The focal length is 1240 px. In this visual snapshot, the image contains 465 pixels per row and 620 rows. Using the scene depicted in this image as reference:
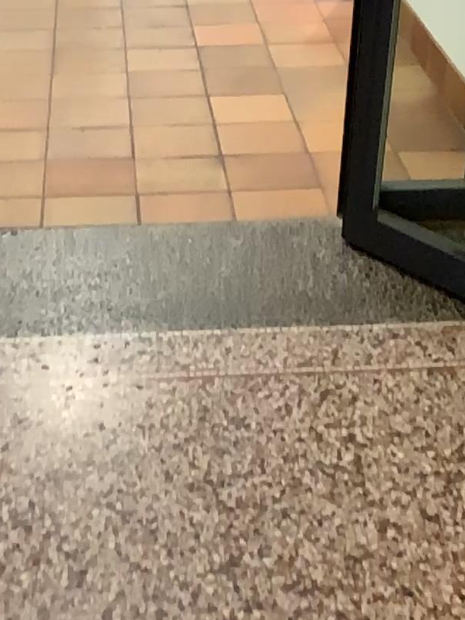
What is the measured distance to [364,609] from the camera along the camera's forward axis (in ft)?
6.50

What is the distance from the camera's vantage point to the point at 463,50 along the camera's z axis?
3703 mm

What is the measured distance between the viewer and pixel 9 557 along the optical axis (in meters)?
2.07

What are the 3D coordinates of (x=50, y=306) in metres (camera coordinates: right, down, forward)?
(-0.41, -0.01, 2.80)

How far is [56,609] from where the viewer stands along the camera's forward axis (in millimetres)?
1966

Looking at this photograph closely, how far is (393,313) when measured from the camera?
110 inches

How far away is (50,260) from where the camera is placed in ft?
9.79

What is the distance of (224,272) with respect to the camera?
295 cm

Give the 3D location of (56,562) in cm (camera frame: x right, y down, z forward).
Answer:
(-30, 43, 206)

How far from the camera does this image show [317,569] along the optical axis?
6.77 feet

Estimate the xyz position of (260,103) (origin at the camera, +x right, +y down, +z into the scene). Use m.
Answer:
(0.09, -0.65, 3.94)

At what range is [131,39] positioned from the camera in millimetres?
4460
